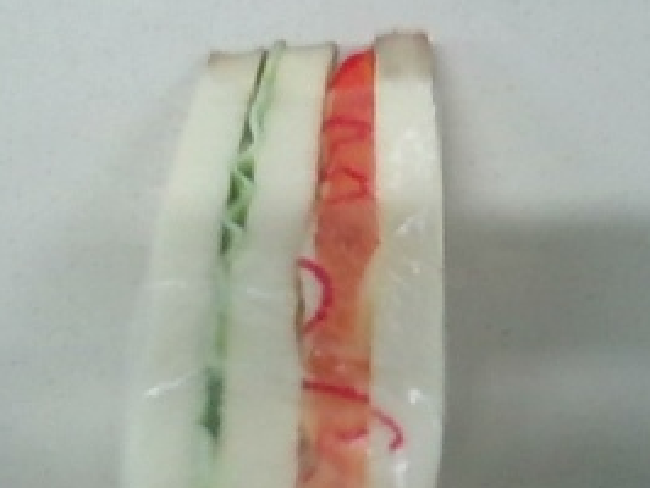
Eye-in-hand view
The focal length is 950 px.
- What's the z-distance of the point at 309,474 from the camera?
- About 12.8 centimetres.
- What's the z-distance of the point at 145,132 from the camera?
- About 20.2 centimetres.
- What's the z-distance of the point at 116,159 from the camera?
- About 20.3 centimetres.
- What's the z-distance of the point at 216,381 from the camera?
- About 13.4 centimetres.
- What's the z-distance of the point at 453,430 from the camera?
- About 21.1 centimetres.
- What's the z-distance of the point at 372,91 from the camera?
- About 17.6 centimetres.
